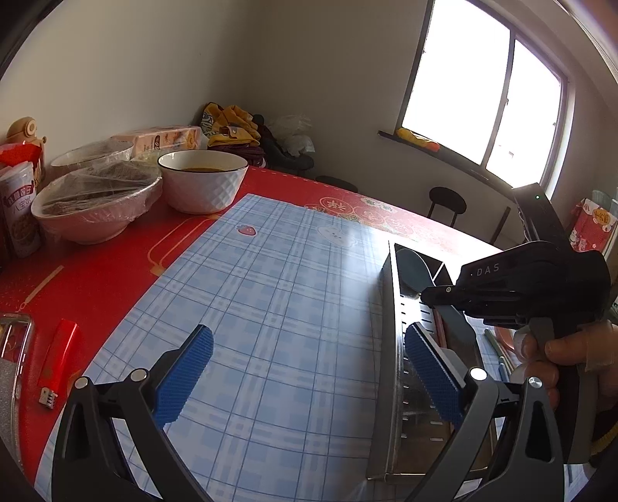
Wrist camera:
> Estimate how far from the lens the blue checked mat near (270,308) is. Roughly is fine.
215 millimetres.
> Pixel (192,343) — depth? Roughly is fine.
86 millimetres.
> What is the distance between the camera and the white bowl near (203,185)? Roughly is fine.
287 millimetres.
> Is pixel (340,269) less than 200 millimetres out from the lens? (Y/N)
N.
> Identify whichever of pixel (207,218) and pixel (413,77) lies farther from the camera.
Pixel (413,77).
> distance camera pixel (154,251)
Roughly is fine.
234 millimetres.
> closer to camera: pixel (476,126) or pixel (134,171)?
Pixel (134,171).
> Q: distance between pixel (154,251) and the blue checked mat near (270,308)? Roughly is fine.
153 millimetres.
